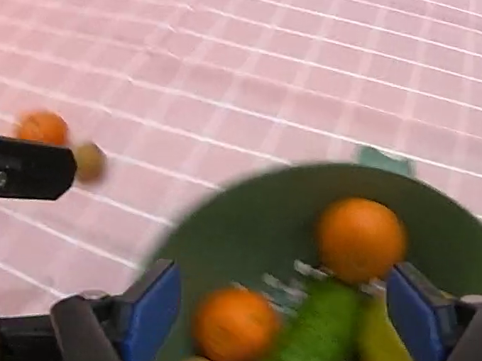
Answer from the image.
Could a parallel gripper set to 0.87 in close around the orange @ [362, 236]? No.
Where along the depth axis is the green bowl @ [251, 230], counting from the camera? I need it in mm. Somewhere near 291 mm.
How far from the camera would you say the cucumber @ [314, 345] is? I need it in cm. Depth: 24.6 cm.
